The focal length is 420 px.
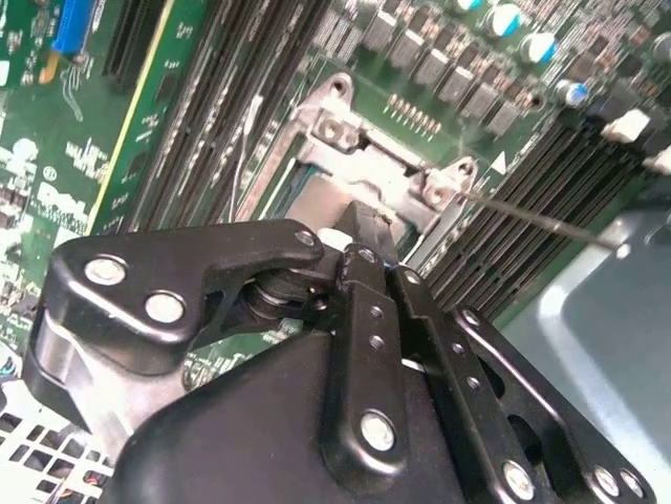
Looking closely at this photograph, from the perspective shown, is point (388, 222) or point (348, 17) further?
point (388, 222)

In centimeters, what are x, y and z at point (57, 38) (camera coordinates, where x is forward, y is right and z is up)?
(13.5, -9.1, 6.9)

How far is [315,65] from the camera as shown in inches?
5.69

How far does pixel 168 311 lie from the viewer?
0.224 ft

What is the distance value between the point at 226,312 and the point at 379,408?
0.048 metres

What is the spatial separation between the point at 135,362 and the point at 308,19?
12.0 cm

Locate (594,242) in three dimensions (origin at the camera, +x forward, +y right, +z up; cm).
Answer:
(17.2, 10.9, 0.3)

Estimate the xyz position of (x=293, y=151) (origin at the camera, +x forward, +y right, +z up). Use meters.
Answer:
(0.156, -0.015, 0.037)

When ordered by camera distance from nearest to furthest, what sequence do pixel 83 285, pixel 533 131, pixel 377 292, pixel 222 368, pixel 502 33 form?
pixel 83 285, pixel 377 292, pixel 502 33, pixel 533 131, pixel 222 368

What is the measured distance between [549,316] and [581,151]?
0.069 m

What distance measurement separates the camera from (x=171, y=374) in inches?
2.74

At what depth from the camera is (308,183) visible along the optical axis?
158mm

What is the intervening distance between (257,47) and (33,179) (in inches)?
4.30

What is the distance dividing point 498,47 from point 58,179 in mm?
176

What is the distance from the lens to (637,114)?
0.132 metres

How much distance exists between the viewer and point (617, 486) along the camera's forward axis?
0.262 ft

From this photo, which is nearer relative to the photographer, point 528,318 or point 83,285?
point 83,285

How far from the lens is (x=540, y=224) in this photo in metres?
0.168

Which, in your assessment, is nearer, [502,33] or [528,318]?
[502,33]

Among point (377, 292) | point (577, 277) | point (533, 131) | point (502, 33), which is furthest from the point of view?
point (577, 277)

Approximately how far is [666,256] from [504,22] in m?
0.099

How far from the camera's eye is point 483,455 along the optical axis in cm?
6.7

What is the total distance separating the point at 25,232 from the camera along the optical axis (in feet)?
0.591
